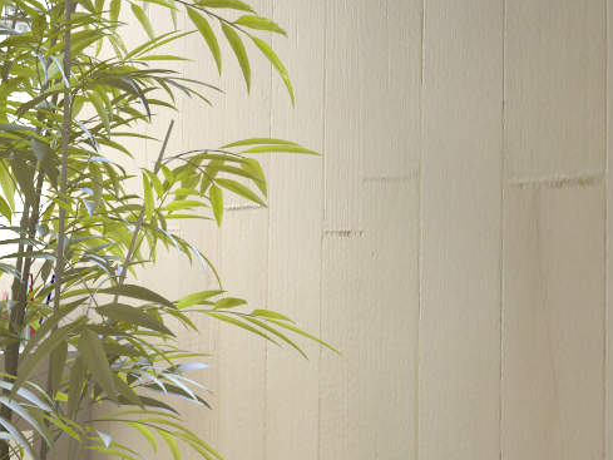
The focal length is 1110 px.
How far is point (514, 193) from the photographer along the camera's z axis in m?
1.41

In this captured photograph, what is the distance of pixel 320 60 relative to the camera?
1832mm

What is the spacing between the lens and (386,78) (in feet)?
5.46

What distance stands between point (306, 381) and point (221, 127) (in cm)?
56

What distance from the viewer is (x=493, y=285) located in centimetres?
144

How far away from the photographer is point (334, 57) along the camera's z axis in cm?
179

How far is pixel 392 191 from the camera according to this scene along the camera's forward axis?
1642mm

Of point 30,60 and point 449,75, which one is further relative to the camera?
point 30,60

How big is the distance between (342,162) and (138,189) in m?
0.82

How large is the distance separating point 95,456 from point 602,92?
5.69 feet

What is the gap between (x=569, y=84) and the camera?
1.33 metres

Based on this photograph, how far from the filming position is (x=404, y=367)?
161 cm

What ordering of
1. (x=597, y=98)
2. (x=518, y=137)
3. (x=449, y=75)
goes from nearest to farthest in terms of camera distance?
(x=597, y=98)
(x=518, y=137)
(x=449, y=75)

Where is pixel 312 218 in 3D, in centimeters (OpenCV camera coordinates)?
(1, -2, 184)

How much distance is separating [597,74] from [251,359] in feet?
3.08

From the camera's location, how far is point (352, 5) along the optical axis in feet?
5.74

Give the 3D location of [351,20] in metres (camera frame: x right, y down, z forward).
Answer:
(0.07, -0.33, 1.75)

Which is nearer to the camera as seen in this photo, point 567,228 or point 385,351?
point 567,228

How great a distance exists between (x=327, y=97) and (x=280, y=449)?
0.60 metres

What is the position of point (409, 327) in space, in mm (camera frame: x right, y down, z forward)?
(149, 141, 1598)

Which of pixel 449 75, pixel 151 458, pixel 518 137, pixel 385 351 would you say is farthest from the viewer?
pixel 151 458

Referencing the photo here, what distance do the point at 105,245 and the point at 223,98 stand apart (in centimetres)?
58
